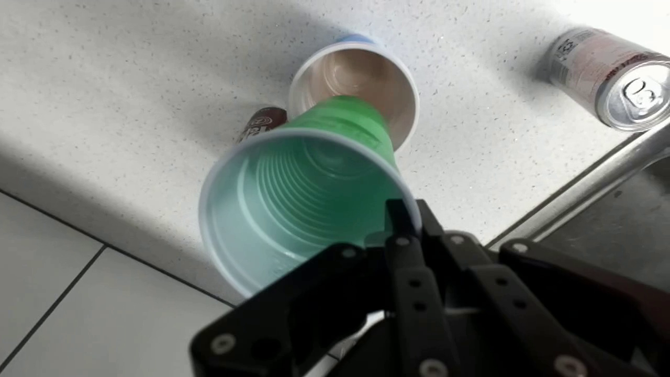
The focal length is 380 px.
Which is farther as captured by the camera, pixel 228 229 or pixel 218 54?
pixel 218 54

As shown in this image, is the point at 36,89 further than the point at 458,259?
Yes

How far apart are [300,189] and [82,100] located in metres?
0.343

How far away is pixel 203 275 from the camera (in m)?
0.554

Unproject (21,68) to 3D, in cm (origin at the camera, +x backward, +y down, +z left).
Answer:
(-40.9, -12.8, 33.7)

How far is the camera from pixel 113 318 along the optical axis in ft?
1.539

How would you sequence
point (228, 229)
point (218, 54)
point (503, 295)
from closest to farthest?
point (503, 295), point (228, 229), point (218, 54)

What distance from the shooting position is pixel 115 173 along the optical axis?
0.469 metres

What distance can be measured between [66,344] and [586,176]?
0.599 m

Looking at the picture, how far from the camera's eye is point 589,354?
3.07 inches

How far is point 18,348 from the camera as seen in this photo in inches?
15.62

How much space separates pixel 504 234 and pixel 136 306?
1.558 ft

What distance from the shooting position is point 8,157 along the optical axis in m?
0.472

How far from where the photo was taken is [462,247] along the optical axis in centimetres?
12.3

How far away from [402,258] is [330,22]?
11.84 inches

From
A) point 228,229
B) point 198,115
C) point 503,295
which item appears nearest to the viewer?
point 503,295

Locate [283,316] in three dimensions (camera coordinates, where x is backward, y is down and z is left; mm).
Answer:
(-93, 31, 13)

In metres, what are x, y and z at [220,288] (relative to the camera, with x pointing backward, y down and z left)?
(-0.567, 0.148, 0.173)

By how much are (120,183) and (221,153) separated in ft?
0.469

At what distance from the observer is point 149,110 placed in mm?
422

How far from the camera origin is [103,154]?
45.6cm

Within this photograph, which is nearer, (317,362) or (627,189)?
(317,362)

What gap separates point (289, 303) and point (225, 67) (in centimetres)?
34.5
